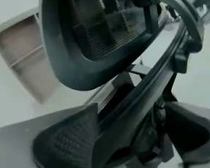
the spot at column 207, row 43 z-depth ... 129.8 cm
the spot at column 28, row 36 distance from lens ... 85.6 cm
range to the spot at column 47, row 74 ... 99.1 cm
